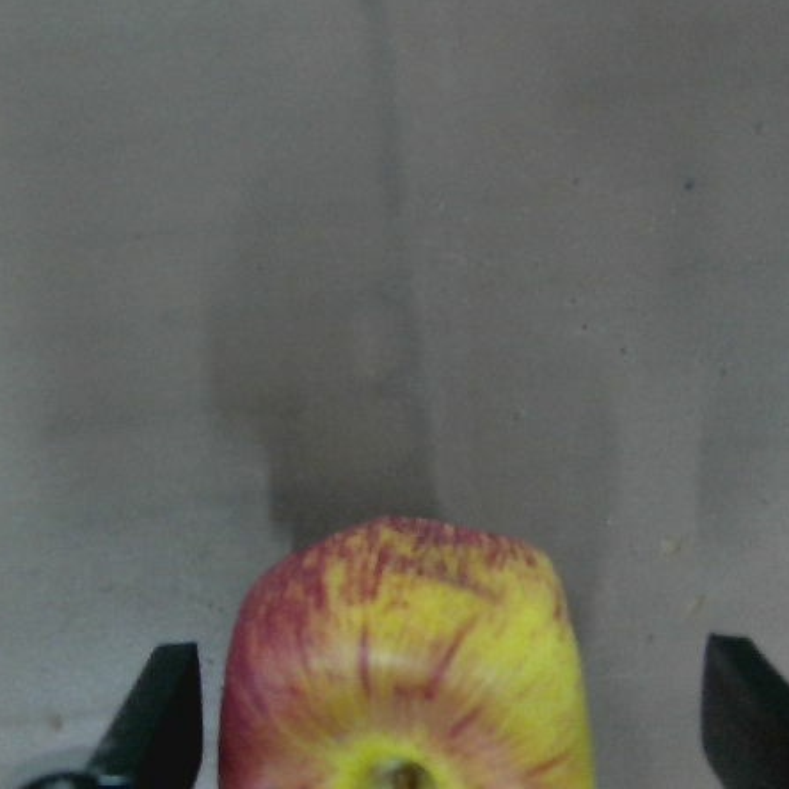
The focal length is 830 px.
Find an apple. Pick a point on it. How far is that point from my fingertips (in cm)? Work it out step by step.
Where the fingertips would meet: pixel (447, 662), depth ≈ 16.0 cm
Apple: pixel (404, 654), depth ≈ 11.2 cm
Forward = object depth - fingertip depth = 11.2 - 16.0 = -4.8 cm
Right of the fingertips ≈ -1.0 cm
Down from the fingertips ≈ -1.9 cm
Total distance = √(forward² + right² + down²) = √((-4.8)² + (-1.0)² + (-1.9)²) = 5.3 cm
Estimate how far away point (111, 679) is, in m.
0.170
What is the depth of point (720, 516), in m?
0.170
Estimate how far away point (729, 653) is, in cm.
13.6
